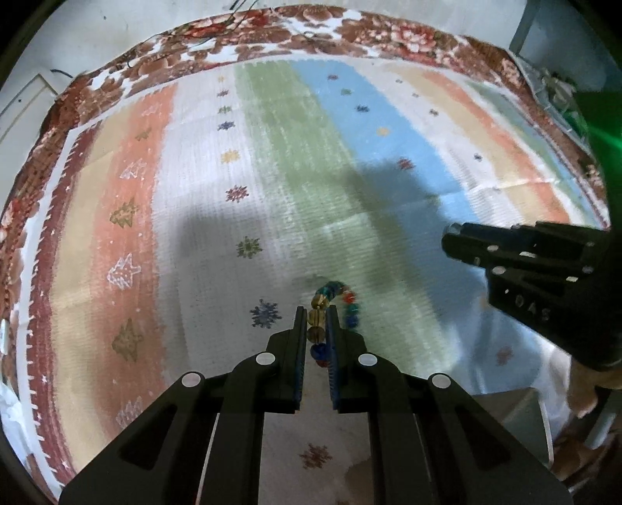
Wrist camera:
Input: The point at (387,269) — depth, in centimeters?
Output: 19.7 centimeters
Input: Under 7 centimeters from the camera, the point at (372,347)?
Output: no
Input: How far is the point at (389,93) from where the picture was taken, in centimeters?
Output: 33.3 centimeters
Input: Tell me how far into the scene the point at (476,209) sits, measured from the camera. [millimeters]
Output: 234 millimeters
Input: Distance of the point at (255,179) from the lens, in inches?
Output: 8.9 inches
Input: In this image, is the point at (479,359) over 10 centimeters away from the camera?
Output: yes
